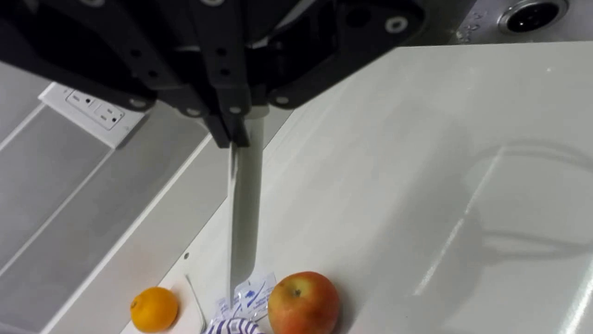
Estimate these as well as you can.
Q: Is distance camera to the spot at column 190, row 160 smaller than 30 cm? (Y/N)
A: N
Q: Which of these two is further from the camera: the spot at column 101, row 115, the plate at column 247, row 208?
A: The spot at column 101, row 115
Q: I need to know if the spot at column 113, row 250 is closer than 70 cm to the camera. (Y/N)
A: Y
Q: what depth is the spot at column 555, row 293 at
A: Around 28.4 cm
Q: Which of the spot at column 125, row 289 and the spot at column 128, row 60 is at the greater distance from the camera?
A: The spot at column 125, row 289
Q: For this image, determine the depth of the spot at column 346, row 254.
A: Around 42.3 cm
